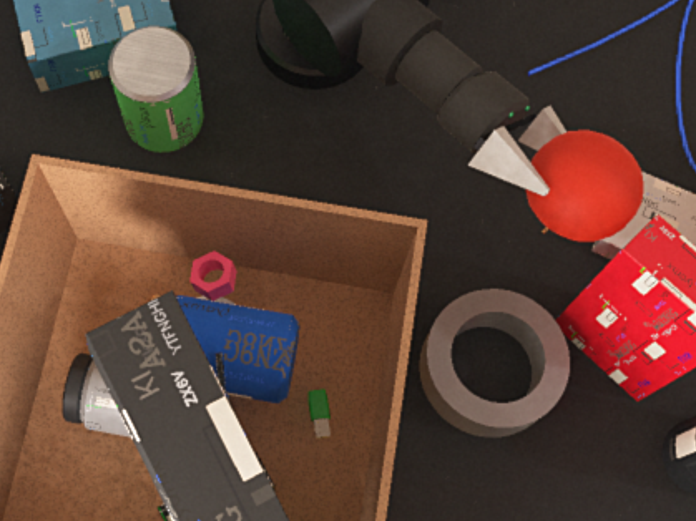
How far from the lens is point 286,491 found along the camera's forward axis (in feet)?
2.842

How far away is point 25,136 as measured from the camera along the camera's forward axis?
95.5cm

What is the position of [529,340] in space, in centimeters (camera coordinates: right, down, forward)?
(15.1, 6.7, 90.1)

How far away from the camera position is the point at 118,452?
34.11 inches

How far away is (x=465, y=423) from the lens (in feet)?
2.852

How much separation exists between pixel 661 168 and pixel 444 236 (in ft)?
0.696

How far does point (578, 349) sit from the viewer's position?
0.925m

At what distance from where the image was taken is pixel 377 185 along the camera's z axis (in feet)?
3.157

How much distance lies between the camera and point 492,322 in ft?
2.993

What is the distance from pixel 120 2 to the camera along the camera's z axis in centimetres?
94.1

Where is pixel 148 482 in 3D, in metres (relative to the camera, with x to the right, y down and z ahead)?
(-0.165, 0.184, 0.861)

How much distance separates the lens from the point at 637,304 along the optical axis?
0.788 metres

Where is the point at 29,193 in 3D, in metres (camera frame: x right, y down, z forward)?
(-0.237, -0.050, 0.758)
